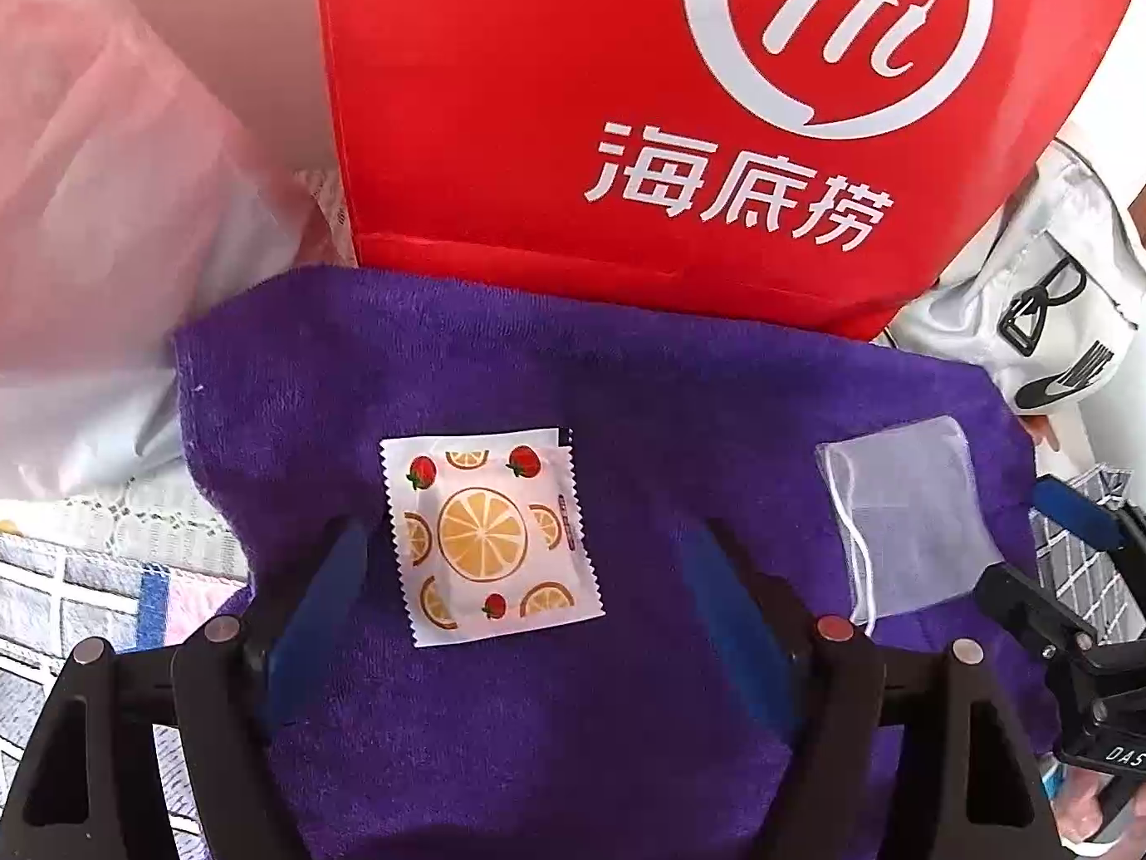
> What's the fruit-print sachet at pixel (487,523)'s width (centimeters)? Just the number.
5.8
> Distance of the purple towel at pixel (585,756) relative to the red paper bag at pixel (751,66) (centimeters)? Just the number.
19.0
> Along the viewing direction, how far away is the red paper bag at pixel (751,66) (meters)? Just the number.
0.089
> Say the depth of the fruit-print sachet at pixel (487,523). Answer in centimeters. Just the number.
15.2
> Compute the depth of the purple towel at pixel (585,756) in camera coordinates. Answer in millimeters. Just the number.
126
